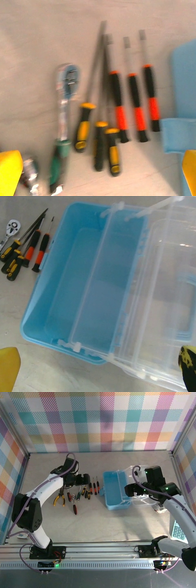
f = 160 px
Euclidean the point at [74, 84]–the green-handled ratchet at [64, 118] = 4 cm.
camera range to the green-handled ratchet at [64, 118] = 19 cm.
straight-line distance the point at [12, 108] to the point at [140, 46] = 19 cm.
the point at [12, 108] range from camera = 18 cm.
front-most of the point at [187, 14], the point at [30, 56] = The point at [30, 56].
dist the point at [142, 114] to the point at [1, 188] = 18 cm.
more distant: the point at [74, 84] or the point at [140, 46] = The point at [140, 46].
